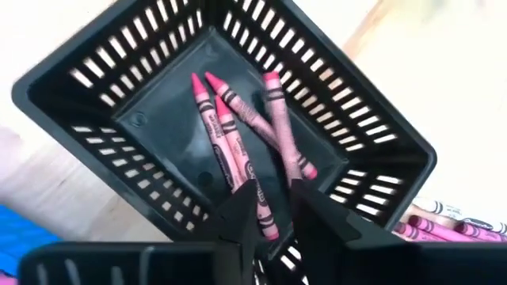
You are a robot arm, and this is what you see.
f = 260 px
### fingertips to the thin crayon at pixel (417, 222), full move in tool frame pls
10.6 cm to the right / 5.8 cm down / 5.2 cm forward

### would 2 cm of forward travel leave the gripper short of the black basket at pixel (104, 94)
Yes

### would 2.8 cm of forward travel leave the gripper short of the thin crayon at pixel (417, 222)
Yes

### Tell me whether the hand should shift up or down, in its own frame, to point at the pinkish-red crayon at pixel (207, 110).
Up

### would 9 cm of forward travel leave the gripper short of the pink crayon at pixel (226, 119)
No

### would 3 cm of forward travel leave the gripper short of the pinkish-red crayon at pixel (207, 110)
Yes

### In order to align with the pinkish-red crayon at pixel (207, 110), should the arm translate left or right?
Left

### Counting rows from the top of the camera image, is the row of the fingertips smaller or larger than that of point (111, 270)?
Smaller

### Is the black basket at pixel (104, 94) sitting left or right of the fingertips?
Left

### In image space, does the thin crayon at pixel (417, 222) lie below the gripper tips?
Yes

